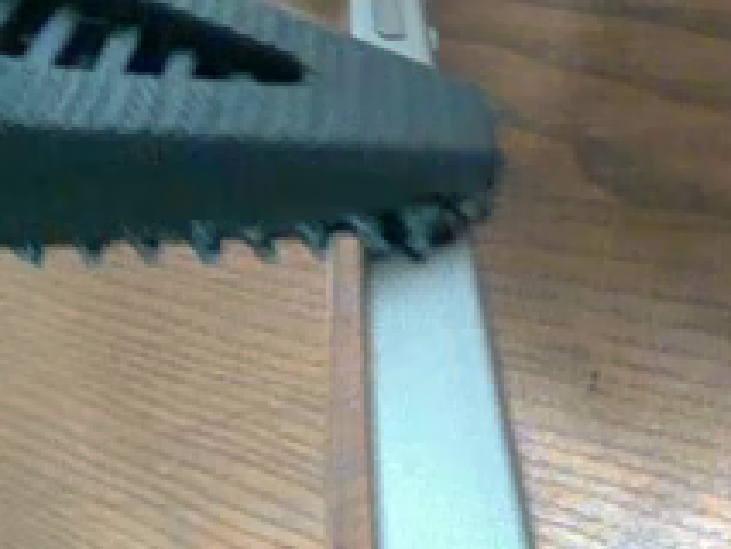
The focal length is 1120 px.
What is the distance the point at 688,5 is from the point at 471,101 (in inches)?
6.22

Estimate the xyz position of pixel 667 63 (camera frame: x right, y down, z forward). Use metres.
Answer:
(0.060, -0.042, 0.226)

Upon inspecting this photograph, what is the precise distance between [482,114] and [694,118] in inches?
5.91

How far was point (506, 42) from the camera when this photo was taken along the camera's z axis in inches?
9.76

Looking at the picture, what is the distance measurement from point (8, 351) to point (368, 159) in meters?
0.271

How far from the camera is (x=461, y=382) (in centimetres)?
6.6

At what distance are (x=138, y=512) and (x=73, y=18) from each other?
216mm

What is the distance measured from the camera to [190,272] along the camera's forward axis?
0.943 feet

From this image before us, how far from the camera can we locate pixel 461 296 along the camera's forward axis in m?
0.073

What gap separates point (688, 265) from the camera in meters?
0.217

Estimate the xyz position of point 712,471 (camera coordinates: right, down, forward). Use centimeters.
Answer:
(6.4, 3.7, 20.7)

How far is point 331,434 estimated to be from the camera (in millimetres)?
255

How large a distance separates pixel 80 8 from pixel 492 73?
0.169 metres

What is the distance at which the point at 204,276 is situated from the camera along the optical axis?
28.4 centimetres

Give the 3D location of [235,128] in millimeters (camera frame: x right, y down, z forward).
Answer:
(-8, -9, 70)

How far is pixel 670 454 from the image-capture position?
21.2 centimetres

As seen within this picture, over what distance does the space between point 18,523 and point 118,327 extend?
0.212 feet

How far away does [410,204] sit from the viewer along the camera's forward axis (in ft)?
0.251
